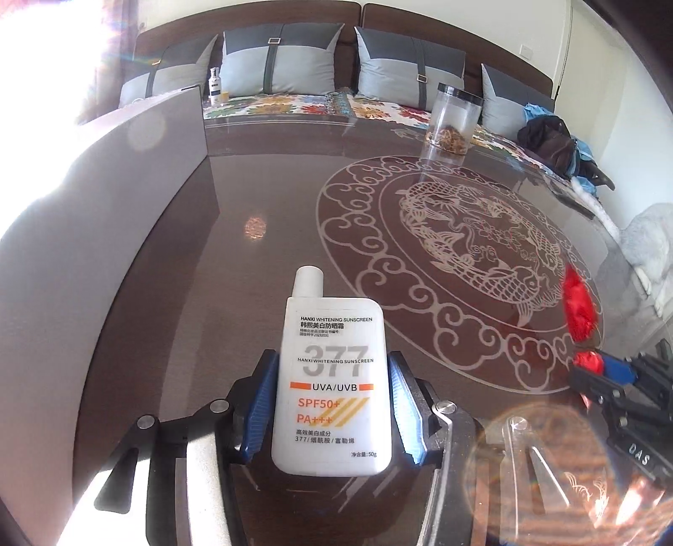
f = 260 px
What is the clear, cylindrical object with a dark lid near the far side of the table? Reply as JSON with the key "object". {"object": "jar"}
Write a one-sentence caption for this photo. A gripper holds a bottle over a dark table decorated with a round fish pattern.
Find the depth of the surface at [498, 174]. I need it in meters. 0.346
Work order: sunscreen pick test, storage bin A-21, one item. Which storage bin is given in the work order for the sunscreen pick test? Bin A-21
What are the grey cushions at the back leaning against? A brown headboard or seat back
